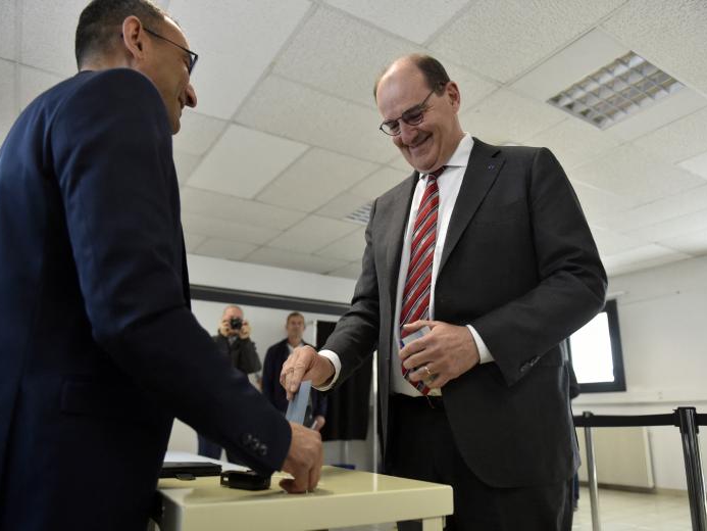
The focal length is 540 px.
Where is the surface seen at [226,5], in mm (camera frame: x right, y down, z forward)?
(-602, -1236, 2581)

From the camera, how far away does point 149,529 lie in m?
0.84

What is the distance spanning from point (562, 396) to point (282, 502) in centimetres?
61

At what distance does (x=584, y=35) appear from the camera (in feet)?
9.07

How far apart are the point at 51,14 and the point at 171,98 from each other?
216 cm

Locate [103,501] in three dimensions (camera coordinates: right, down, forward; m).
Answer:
(-0.28, 0.27, 0.61)

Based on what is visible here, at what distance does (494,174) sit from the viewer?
3.68ft

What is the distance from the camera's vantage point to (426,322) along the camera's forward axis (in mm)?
937

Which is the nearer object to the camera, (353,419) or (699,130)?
(699,130)

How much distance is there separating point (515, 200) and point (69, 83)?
79cm

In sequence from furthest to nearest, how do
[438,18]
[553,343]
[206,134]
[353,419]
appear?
[353,419]
[206,134]
[438,18]
[553,343]

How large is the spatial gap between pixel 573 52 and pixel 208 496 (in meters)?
2.99

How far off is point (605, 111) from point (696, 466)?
2260 millimetres

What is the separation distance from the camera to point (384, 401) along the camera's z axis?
110cm

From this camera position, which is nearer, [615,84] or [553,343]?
[553,343]

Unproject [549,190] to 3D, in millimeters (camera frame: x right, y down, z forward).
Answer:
(383, -146, 1053)

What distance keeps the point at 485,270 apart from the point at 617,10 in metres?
2.22

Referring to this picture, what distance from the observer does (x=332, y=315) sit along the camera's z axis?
7.63 meters

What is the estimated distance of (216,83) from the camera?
3.21 m

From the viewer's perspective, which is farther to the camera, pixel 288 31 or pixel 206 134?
pixel 206 134

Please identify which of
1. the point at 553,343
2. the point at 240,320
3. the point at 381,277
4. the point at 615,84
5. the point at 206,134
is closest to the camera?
the point at 553,343

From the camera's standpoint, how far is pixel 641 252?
6.37 m

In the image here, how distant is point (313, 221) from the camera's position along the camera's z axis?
550 centimetres
